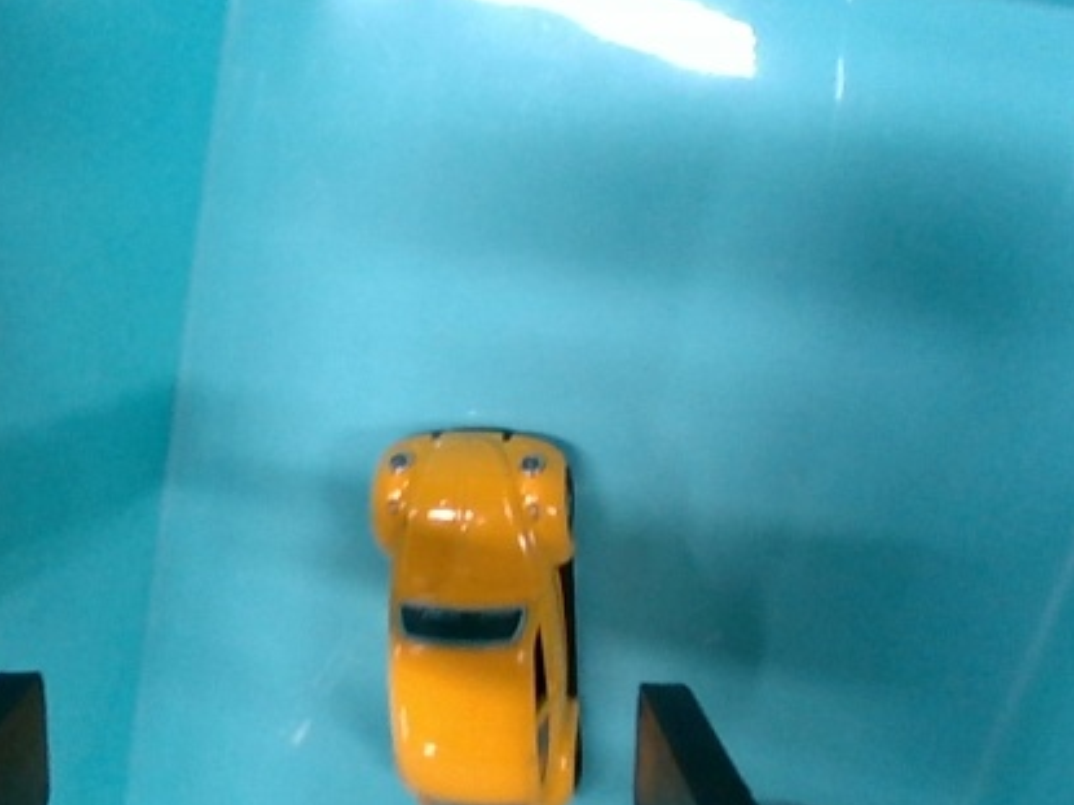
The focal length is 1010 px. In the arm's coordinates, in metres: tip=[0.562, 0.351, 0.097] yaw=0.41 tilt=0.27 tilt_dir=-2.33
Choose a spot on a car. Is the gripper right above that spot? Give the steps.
Car: at (477, 622)
Spot straight below the gripper: (438, 572)
Gap right in the picture ≈ 0.010 m
Gap up in the picture ≈ -0.010 m
Picture right, in the arm's axes = (cos(yaw), sin(yaw)) = (cos(0.41), sin(0.41)) = (0.917, 0.399)
Picture up, in the arm's axes = (-sin(yaw), cos(yaw)) = (-0.399, 0.917)
Move = gap right × picture right + gap up × picture up = 0.010 × (0.917, 0.399) + (-0.010) × (-0.399, 0.917) = (0.013, -0.005) m
Goal = tip + move = (0.562, 0.351) + (0.013, -0.005) = (0.575, 0.346) m
Length of the move = √(0.013² + (-0.005)²) = 0.014 m
Lined up (within 0.02 m)? 0.014 < 0.02, so yes
